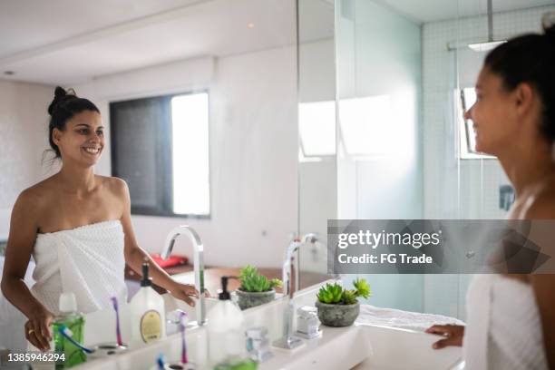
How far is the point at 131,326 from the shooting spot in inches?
47.1

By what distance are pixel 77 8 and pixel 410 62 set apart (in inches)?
98.0

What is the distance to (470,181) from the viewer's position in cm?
300

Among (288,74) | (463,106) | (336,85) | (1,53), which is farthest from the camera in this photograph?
(463,106)

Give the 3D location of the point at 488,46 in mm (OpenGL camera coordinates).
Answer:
(1010, 663, -2510)

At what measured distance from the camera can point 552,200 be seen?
94cm

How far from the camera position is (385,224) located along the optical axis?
121 inches

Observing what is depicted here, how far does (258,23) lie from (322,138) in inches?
25.3

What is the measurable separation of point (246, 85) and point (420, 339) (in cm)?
95

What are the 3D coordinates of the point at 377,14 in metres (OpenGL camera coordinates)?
(0.57, 0.97, -2.97)

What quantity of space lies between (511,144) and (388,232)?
2.17m

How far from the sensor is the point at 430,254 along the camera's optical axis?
3271 mm

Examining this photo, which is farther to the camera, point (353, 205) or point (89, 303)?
point (353, 205)

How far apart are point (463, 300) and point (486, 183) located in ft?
2.39

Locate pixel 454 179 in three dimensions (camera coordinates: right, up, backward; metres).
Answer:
(1.03, 0.03, -3.05)

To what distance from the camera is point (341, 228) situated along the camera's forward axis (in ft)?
8.20

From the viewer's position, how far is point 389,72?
310 cm

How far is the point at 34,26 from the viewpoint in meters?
1.06

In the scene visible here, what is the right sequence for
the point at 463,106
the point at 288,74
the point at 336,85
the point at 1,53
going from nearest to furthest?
the point at 1,53
the point at 288,74
the point at 336,85
the point at 463,106

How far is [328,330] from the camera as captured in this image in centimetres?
160

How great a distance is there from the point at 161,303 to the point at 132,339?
108 millimetres

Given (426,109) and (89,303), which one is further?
(426,109)

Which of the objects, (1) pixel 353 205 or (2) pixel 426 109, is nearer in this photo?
(1) pixel 353 205
